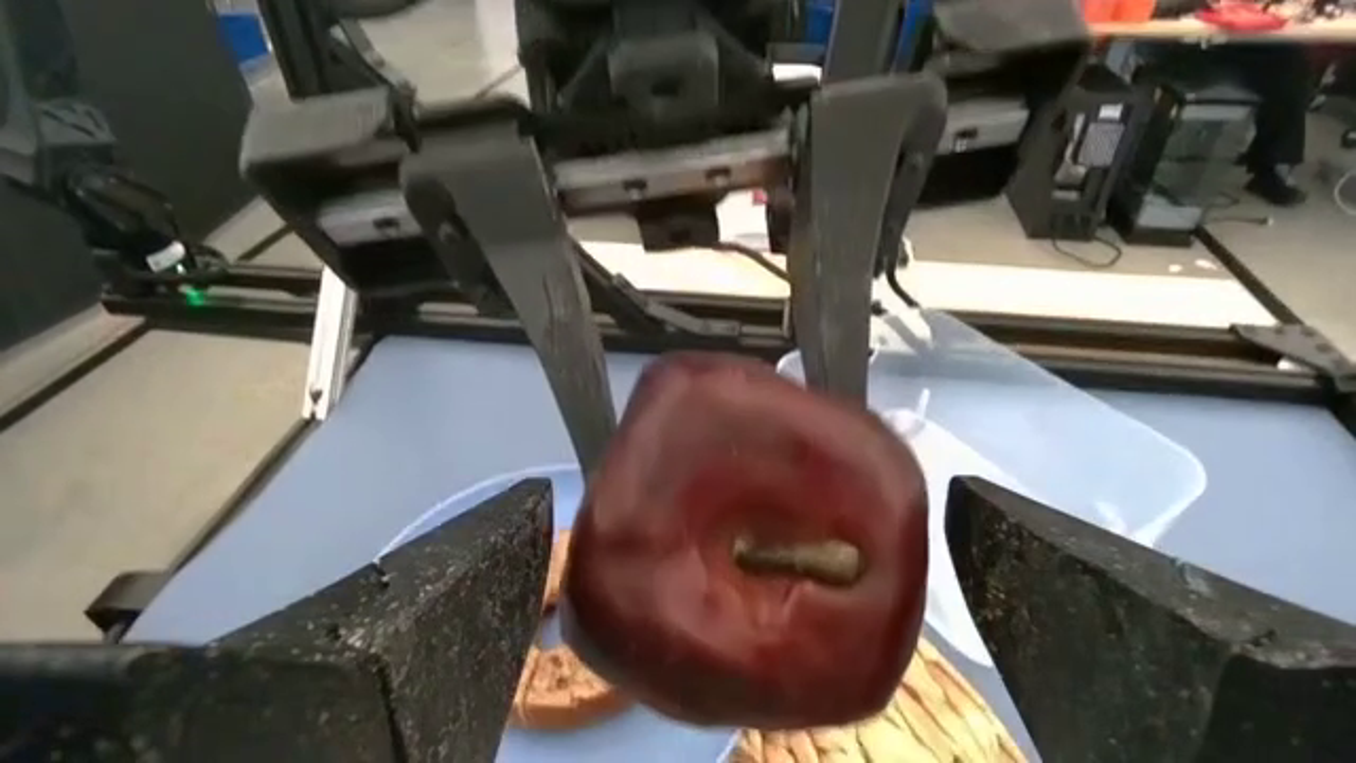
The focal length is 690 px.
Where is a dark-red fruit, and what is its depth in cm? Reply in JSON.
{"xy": [742, 607], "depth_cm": 9.4}
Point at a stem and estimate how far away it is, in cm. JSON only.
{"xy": [827, 560], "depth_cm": 9.5}
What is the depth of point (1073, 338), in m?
0.532
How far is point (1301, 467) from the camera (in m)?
0.438
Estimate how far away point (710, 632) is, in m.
0.092
